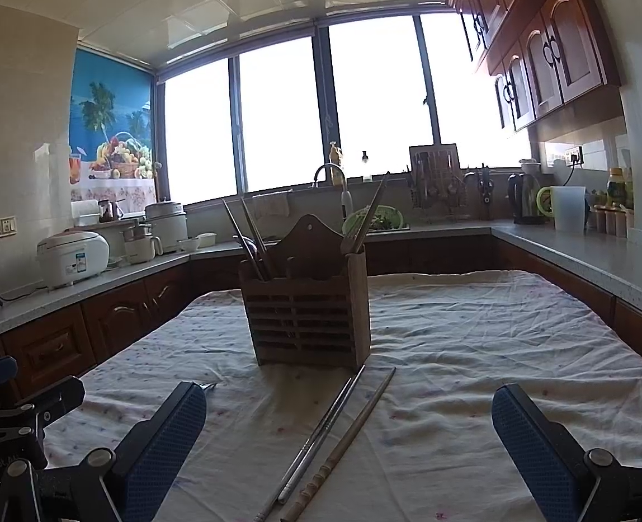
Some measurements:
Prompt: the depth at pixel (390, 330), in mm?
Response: 495 millimeters

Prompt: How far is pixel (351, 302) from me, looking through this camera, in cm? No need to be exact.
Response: 38 centimeters

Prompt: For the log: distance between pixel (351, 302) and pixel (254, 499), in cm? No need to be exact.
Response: 23 centimeters

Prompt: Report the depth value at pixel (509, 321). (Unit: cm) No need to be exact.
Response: 45 centimeters

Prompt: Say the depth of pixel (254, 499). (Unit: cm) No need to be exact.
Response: 20 centimeters

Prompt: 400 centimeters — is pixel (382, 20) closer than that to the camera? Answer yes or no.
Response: yes

